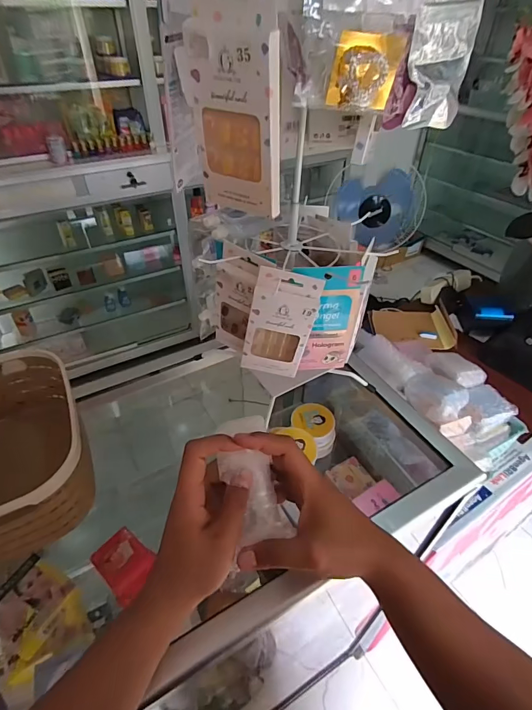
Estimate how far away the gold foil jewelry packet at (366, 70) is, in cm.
25.6
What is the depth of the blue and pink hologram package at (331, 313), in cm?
45.3
